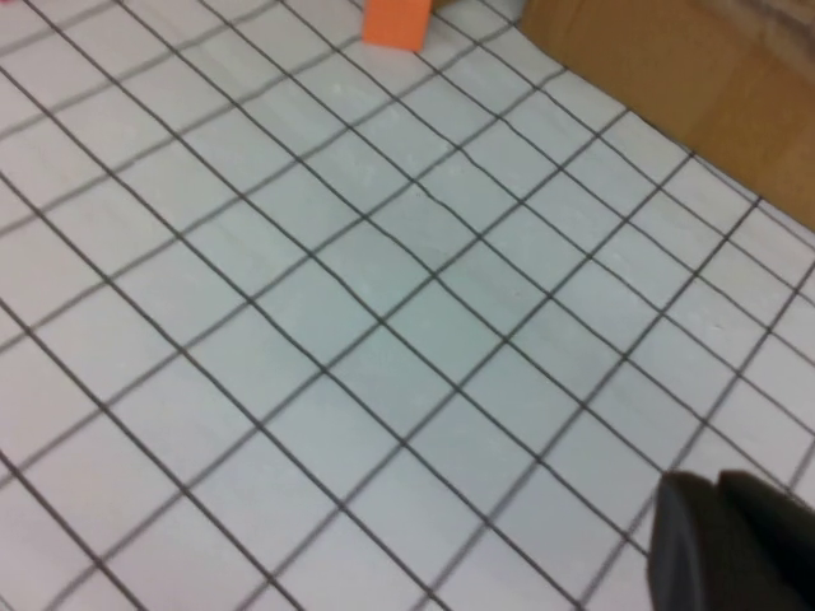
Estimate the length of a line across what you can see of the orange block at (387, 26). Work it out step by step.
Real size: about 3.9 cm
Endpoints: (362, 26), (427, 26)
Size in pixels = 427 - 362 = 65 px
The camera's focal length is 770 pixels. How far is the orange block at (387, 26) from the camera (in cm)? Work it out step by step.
Distance from the camera = focal length * real size / size in pixels = 770 * 3.9 / 65 = 46.2 cm
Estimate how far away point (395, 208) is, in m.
0.410
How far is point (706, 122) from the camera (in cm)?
46.8
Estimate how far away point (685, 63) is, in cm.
44.9
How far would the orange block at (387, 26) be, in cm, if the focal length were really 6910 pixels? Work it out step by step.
Distance from the camera = focal length * real size / size in pixels = 6910 * 3.9 / 65 = 414.6 cm
